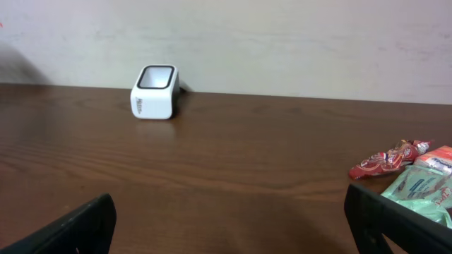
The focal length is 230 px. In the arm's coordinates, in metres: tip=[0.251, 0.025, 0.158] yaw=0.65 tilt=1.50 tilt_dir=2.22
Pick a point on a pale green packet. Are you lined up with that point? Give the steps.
Pale green packet: at (419, 190)
Where the gripper would land if lowered vertically: below the picture
Gap right in the picture ≈ 0.243 m
Gap up in the picture ≈ 0.143 m
Picture right, in the arm's axes = (cos(yaw), sin(yaw)) = (cos(0.65), sin(0.65)) = (0.796, 0.605)
Picture up, in the arm's axes = (-sin(yaw), cos(yaw)) = (-0.605, 0.796)
Move = gap right * picture right + gap up * picture up = 0.243 * (0.796, 0.605) + 0.143 * (-0.605, 0.796) = (0.107, 0.261) m
New position = tip + move = (0.251, 0.025) + (0.107, 0.261) = (0.358, 0.286) m
Length of the move = sqrt(0.107^2 + 0.261^2) = 0.282 m
Lined up (within 0.02 m)? 0.282 >= 0.02, so no
